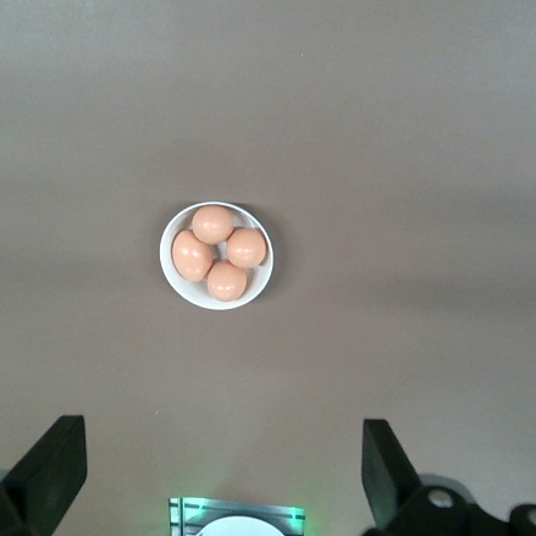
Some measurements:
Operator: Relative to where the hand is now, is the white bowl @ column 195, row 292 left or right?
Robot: To reach the white bowl @ column 195, row 292, the hand has to go left.
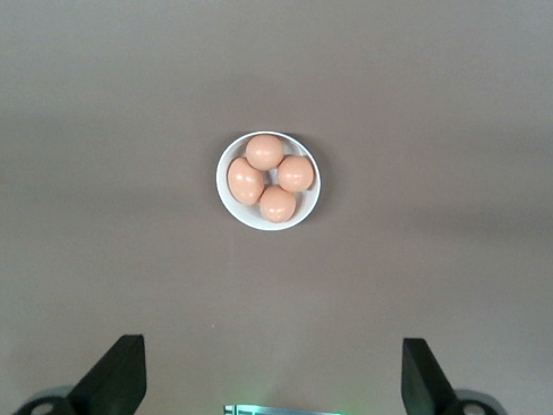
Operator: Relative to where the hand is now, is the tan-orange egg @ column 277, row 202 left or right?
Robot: To reach the tan-orange egg @ column 277, row 202, the hand has to go left.
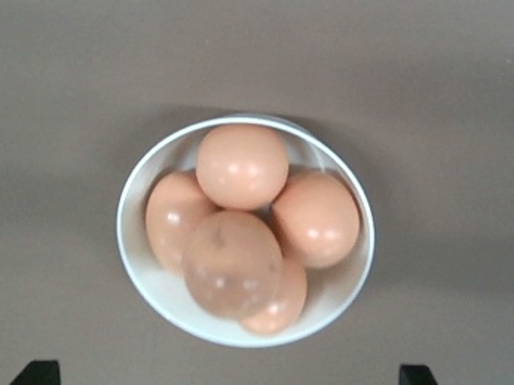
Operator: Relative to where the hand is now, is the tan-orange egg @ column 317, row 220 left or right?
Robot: To reach the tan-orange egg @ column 317, row 220, the hand has to go right.
